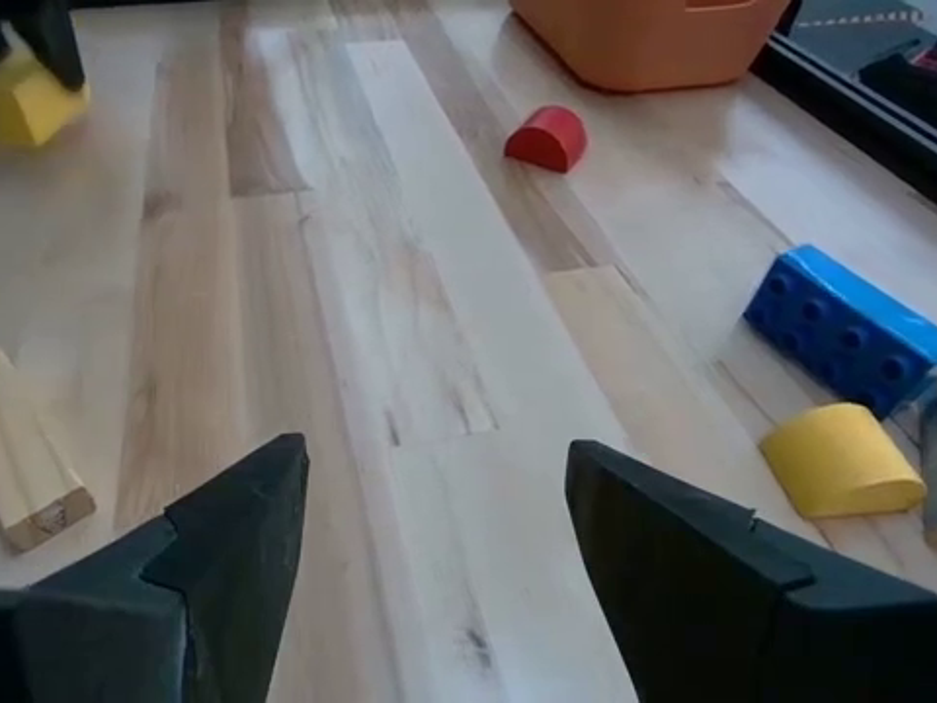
Input: Ignore everything else; how wide is the yellow block at [838, 465]?
Output: 1.4 inches
Input: Verify: width of the blue block at [861, 340] > 2 inches?
Output: no
